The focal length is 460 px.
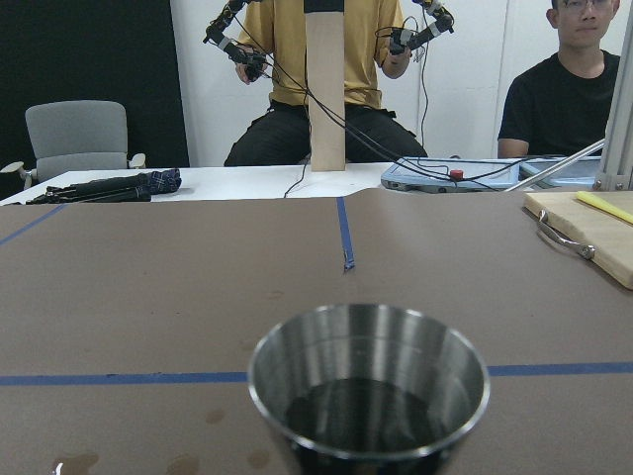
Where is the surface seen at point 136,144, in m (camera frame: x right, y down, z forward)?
(-0.910, -0.481, 2.326)

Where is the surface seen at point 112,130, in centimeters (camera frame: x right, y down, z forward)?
(-98.7, -53.0, 221.5)

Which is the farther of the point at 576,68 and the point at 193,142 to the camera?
the point at 193,142

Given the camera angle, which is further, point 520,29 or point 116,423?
point 520,29

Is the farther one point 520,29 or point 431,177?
point 520,29

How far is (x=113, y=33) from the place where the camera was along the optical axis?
2146mm

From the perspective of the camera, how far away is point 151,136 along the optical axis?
7.614 ft

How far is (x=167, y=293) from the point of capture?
0.41 m

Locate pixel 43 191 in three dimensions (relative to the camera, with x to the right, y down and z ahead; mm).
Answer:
(-667, -118, 1118)

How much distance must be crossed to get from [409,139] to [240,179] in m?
0.58

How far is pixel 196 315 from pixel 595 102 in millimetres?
1568

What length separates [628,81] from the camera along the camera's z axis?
582 millimetres

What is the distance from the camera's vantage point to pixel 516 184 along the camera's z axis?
93.2cm

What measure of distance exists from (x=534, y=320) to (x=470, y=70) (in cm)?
235.3

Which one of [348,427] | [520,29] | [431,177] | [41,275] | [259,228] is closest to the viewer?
[348,427]

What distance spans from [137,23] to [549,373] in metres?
2.37

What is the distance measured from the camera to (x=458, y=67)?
94.52 inches

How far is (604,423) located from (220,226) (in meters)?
0.44

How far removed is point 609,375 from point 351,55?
1.47m

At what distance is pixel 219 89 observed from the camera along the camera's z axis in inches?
94.46

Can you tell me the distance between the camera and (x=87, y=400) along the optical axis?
281 mm

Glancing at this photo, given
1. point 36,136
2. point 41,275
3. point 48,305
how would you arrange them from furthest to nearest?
point 36,136 → point 41,275 → point 48,305

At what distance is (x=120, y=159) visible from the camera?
221.7cm
